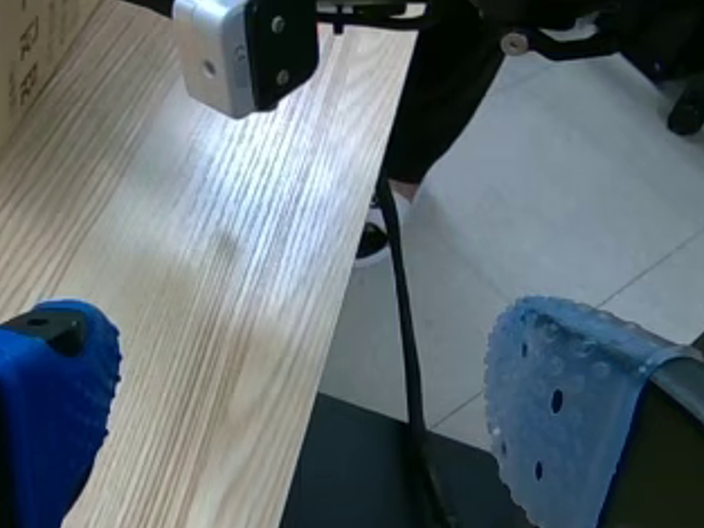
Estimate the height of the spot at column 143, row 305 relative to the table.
about 0mm
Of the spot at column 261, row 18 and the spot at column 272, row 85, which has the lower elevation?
the spot at column 272, row 85
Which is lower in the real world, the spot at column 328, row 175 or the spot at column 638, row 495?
the spot at column 328, row 175
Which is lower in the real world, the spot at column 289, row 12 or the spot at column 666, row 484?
the spot at column 289, row 12
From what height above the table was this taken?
about 319mm
